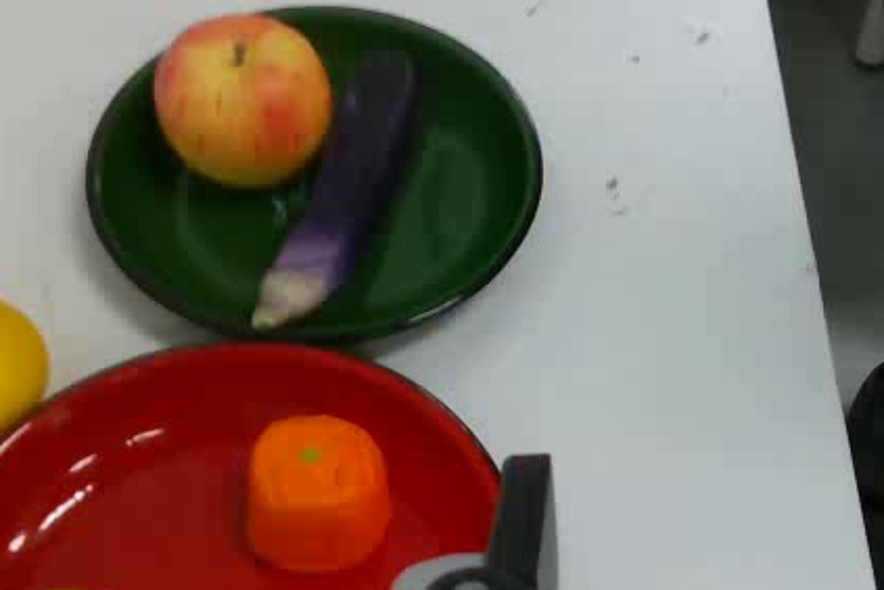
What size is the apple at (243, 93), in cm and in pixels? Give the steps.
True size ≈ 8.4 cm
Edge pixels: (243, 15), (243, 187)
Size in pixels = 187 − 15 = 172 px
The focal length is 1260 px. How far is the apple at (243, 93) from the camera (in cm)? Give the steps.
Depth = focal length × true size ÷ size in pixels = 1260 × 8.4 ÷ 172 = 61.5 cm
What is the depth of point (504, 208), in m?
0.655
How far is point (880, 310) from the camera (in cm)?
137.7
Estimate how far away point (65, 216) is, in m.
0.640
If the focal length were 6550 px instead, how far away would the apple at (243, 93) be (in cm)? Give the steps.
Depth = focal length × true size ÷ size in pixels = 6550 × 8.4 ÷ 172 = 319.9 cm
